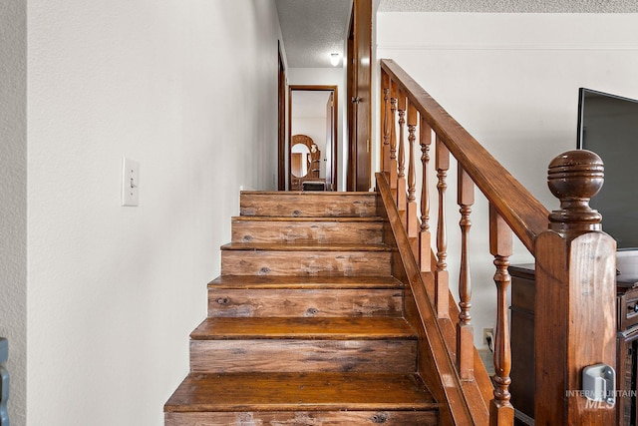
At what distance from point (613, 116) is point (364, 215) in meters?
1.47

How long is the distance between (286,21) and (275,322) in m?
4.36

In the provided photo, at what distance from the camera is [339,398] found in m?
1.27

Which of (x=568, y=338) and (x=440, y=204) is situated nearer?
(x=568, y=338)

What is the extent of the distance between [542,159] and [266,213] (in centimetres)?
184

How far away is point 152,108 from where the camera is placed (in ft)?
3.67

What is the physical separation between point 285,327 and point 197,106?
0.98m

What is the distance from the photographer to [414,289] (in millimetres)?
1559

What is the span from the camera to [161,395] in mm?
1210

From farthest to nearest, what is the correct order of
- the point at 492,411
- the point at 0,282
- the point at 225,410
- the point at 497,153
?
the point at 497,153 → the point at 225,410 → the point at 492,411 → the point at 0,282

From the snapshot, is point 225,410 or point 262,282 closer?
point 225,410

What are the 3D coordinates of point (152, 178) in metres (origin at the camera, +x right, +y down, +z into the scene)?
(-0.49, -0.10, 1.12)

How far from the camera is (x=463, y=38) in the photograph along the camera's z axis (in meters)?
2.47

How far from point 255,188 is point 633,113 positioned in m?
2.60

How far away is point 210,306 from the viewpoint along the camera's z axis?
5.70ft

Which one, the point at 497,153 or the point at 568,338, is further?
the point at 497,153

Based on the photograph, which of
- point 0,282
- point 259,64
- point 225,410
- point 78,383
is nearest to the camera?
point 0,282

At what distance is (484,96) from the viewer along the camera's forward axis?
2.49 m

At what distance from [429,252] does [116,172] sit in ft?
3.82

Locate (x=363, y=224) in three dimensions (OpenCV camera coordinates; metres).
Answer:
(0.26, 0.07, 2.23)

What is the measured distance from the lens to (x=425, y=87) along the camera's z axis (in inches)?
97.9

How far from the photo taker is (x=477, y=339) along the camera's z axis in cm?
240

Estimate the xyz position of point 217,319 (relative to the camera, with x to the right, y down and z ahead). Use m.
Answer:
(-0.45, 0.47, 1.69)
